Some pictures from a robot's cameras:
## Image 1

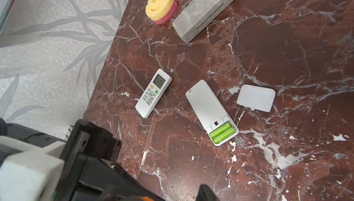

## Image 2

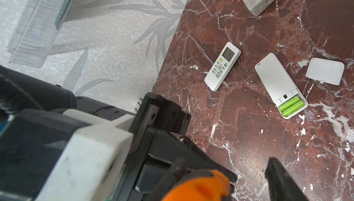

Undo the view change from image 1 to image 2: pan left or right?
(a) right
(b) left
a

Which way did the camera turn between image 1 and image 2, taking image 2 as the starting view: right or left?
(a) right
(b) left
a

